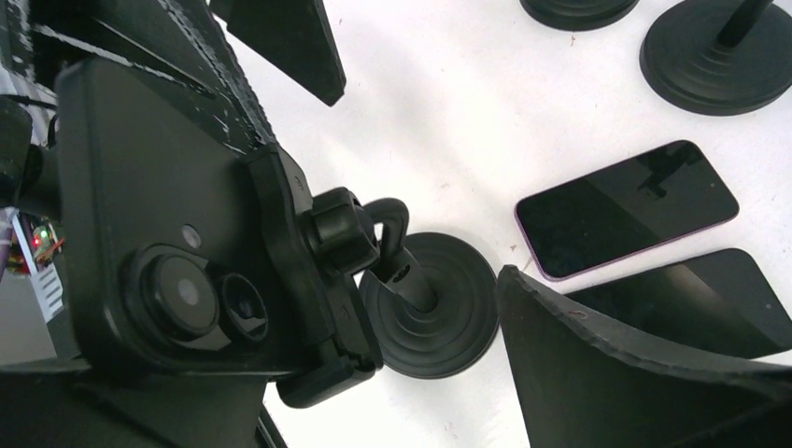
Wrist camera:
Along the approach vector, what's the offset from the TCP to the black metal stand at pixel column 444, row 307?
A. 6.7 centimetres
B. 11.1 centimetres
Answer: A
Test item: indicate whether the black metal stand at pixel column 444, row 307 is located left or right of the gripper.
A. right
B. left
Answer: A
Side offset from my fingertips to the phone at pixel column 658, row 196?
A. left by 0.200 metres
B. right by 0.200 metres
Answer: B
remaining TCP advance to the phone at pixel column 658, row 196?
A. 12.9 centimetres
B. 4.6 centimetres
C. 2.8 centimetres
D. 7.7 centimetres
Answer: A
